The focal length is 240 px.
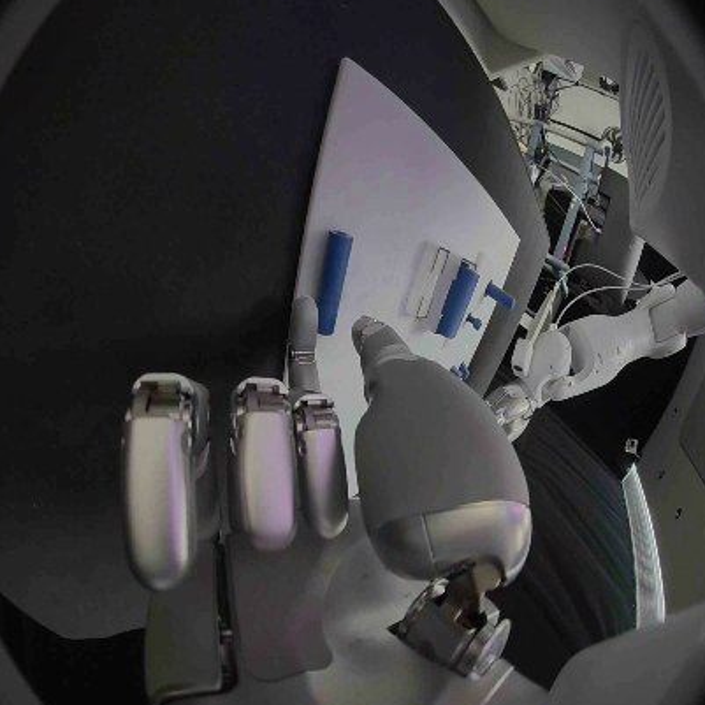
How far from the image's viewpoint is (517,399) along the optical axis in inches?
14.82

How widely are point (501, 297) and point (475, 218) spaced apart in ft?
0.359

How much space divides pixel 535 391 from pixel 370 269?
1.302 ft

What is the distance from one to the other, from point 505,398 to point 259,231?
17.96 inches

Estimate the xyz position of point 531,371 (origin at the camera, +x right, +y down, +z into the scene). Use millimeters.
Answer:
(332, 25, 365)

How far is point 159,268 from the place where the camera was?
8.2 centimetres

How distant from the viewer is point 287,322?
0.467 ft

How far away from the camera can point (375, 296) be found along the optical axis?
177 mm

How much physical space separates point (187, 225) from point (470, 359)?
442 mm

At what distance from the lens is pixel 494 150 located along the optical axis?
201mm

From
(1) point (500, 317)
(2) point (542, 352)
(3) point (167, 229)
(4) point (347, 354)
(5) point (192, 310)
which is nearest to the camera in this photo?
(3) point (167, 229)

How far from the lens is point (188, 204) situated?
0.080 meters

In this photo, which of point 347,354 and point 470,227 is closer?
point 347,354

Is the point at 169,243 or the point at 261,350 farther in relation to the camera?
the point at 261,350

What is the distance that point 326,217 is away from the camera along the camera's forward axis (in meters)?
0.123

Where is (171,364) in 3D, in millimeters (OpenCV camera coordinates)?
(-95, 4, 102)

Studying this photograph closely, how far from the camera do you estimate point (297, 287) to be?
132mm
